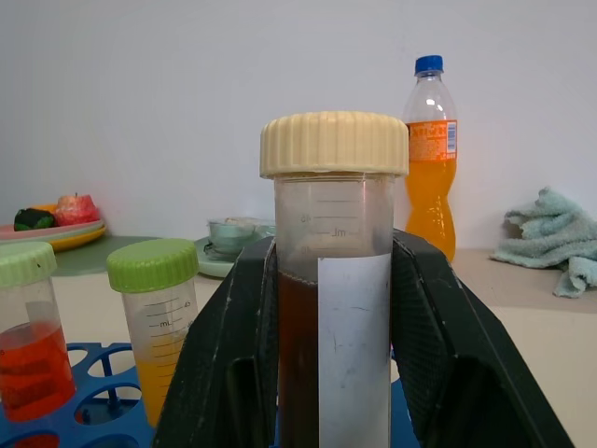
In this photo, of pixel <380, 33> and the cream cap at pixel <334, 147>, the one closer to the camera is the cream cap at pixel <334, 147>.
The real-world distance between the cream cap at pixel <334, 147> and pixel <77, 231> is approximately 678 mm.
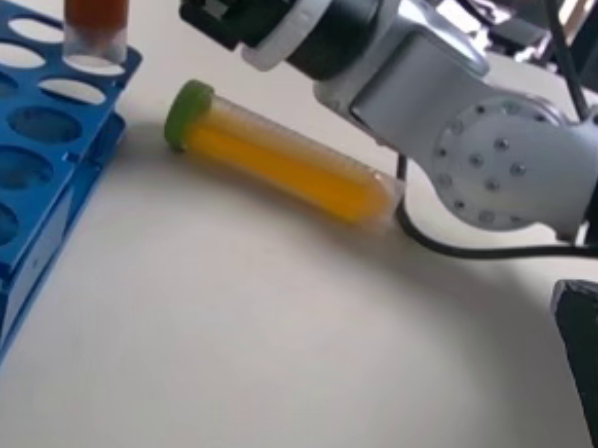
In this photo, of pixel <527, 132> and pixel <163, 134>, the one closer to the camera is pixel <527, 132>.
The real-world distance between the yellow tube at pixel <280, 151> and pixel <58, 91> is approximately 110 mm.
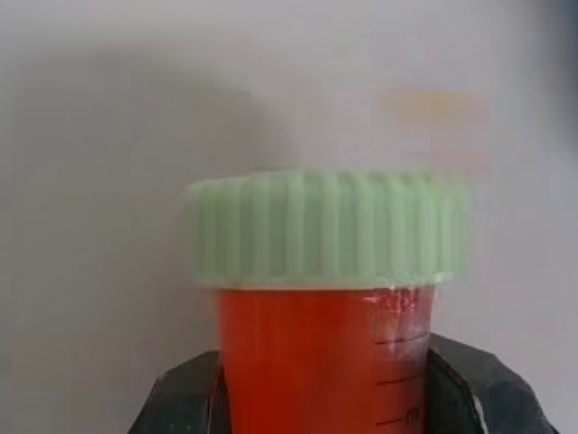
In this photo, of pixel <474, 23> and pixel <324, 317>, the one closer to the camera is pixel <324, 317>.
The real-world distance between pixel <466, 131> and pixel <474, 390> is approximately 53 mm.
